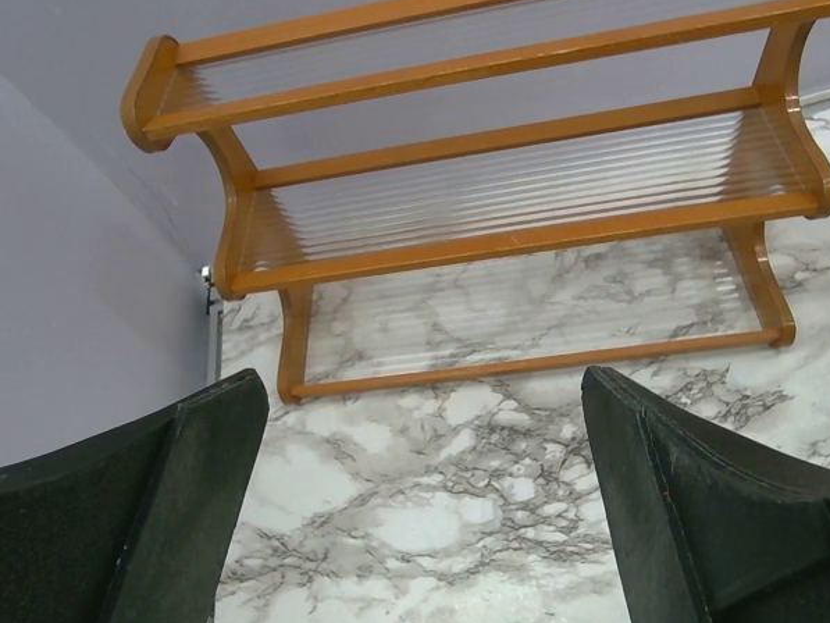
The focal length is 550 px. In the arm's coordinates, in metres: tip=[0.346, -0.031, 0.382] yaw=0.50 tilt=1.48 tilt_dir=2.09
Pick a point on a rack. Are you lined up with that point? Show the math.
Rack: pixel (727, 159)
Where the gripper would land, going straight down: (516, 583)
Offset right in the image: about 0.210 m
Offset up in the image: about 0.293 m
Image right, in the arm's axes = (cos(yaw), sin(yaw)) = (cos(0.50), sin(0.50)) = (0.878, 0.479)
Image up, in the arm's axes = (-sin(yaw), cos(yaw)) = (-0.479, 0.878)
Move = offset right * image right + offset up * image up = 0.210 * (0.878, 0.479) + 0.293 * (-0.479, 0.878) = (0.044, 0.358) m
New position = tip + move = (0.346, -0.031) + (0.044, 0.358) = (0.390, 0.327) m
Length of the move = sqrt(0.044^2 + 0.358^2) = 0.361 m
Lined up (within 0.02 m)? 0.361 >= 0.02, so no
